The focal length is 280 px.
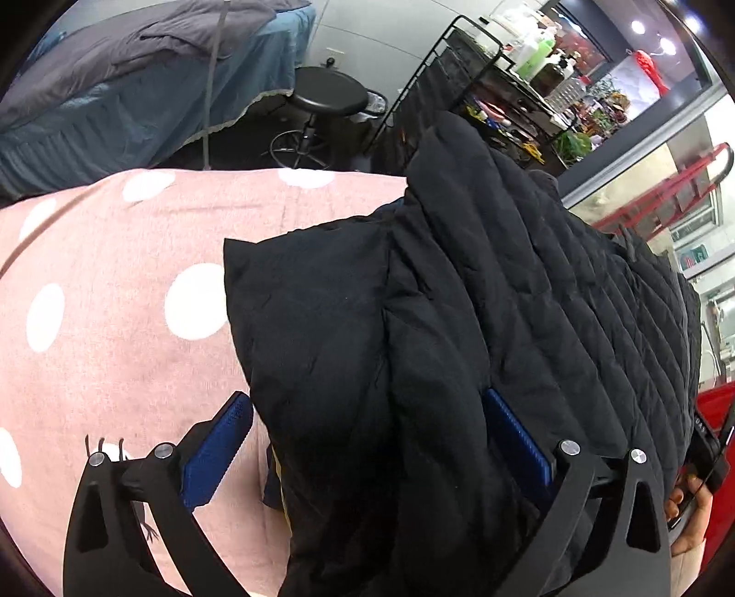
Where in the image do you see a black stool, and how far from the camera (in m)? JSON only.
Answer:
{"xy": [329, 96], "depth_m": 0.711}

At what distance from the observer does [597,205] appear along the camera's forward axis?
1316 millimetres

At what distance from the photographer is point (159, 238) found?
0.215m

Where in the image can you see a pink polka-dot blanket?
(115,284)

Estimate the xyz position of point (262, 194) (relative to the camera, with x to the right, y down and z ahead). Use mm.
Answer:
(-112, -122, 271)

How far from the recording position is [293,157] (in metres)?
1.058

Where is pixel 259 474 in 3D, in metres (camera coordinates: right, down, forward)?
(-0.087, 0.135, 0.189)

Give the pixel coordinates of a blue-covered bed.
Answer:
(138, 92)

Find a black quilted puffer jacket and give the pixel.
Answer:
(460, 298)

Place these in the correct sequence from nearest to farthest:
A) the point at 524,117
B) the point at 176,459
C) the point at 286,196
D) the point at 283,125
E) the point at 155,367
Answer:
1. the point at 176,459
2. the point at 155,367
3. the point at 286,196
4. the point at 524,117
5. the point at 283,125

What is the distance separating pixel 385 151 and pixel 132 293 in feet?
3.533

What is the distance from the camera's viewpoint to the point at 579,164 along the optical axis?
121.7 cm

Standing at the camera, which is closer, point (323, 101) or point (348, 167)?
point (323, 101)

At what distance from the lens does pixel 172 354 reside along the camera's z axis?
19.2cm

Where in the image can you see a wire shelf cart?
(496, 78)

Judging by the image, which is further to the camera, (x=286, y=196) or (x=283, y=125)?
(x=283, y=125)

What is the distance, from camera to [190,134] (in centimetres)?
59.3

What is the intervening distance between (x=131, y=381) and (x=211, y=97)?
0.680 m

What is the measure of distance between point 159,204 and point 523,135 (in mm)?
816

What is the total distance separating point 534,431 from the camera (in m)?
0.075

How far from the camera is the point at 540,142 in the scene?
0.596m

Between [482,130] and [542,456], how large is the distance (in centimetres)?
77.3
